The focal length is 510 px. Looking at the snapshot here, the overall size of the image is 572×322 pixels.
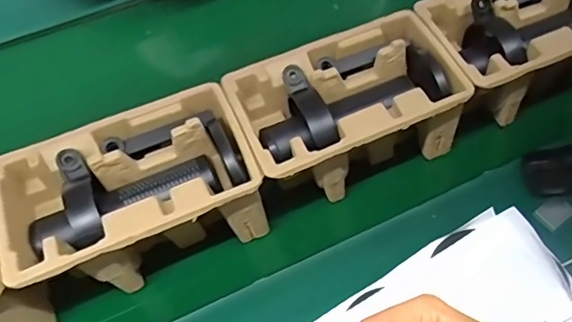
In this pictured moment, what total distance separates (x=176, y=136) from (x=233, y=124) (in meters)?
0.058

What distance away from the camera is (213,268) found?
588 millimetres

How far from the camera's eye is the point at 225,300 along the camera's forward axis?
54.2 cm

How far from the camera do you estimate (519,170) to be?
526mm

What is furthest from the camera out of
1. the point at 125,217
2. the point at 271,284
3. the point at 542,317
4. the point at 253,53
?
the point at 253,53

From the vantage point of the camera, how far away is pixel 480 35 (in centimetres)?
57.3

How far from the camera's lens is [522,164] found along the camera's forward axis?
0.528 metres

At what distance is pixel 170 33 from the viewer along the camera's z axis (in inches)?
53.71

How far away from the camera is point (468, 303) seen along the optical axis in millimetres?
445

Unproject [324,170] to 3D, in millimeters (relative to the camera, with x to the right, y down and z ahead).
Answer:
(40, 10, 515)

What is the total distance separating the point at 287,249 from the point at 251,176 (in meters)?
0.131

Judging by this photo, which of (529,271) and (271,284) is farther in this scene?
(271,284)

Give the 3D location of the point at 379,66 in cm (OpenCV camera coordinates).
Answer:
(10.3, -10.3, 56.5)

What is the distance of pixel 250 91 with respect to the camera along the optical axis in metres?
0.565

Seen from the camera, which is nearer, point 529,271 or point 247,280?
point 529,271

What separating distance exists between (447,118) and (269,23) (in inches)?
34.89

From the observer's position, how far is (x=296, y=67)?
557mm

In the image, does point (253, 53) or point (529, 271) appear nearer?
point (529, 271)

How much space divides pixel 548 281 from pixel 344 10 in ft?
3.006

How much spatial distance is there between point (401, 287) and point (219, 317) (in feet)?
0.649

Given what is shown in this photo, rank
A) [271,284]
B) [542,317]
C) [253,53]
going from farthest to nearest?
[253,53] → [271,284] → [542,317]

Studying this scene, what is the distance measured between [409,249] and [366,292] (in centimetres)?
9.9

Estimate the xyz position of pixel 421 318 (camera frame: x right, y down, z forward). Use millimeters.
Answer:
(72, 85, 261)
